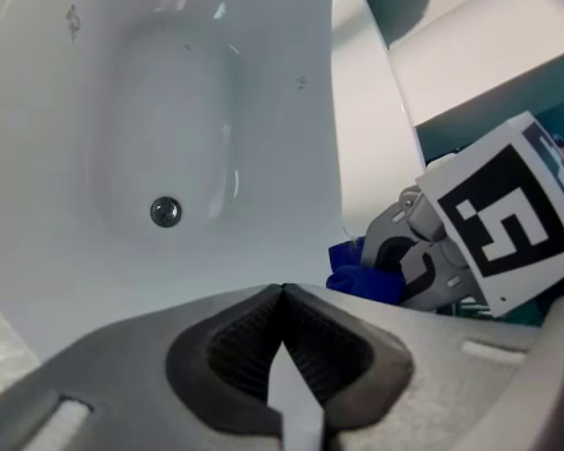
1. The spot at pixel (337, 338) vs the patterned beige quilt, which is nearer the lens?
Not visible
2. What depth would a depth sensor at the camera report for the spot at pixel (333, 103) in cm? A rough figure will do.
About 36 centimeters
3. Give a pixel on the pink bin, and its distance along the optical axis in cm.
Not in the image
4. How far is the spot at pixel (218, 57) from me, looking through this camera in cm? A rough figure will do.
About 52 centimeters
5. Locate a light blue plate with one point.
No light blue plate in this image
